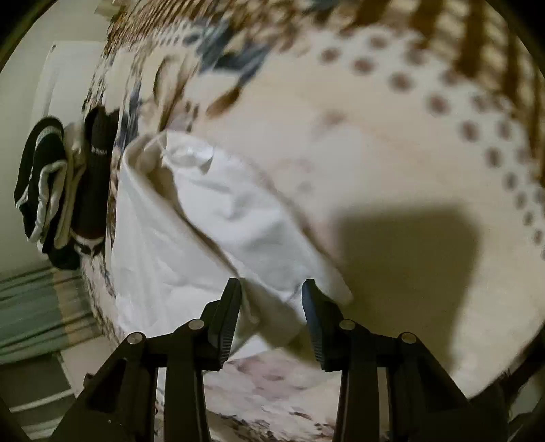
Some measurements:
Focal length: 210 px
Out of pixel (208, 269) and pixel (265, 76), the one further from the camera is pixel (208, 269).
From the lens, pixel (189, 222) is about 5.9 inches away.
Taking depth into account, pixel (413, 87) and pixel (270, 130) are 3.4 inches apart.
